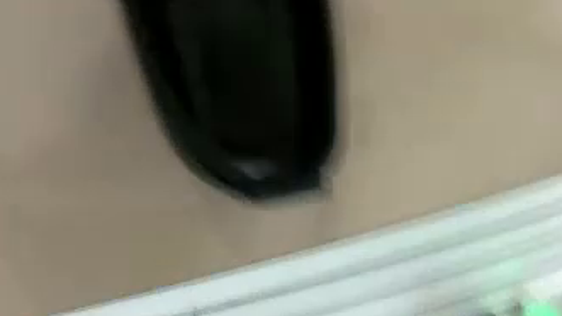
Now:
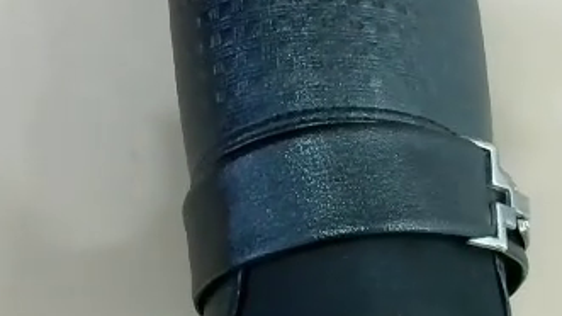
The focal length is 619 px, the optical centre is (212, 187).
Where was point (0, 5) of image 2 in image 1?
out of view
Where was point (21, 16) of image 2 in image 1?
out of view
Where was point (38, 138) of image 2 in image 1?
out of view
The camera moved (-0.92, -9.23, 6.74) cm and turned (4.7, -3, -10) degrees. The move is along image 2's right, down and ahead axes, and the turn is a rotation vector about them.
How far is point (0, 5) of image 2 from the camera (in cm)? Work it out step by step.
Match in image 1: out of view, so can't triangulate
Depth by eye ≈ 17.8 cm
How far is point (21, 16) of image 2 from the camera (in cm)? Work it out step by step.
Match in image 1: out of view, so can't triangulate
Depth by eye ≈ 17.9 cm
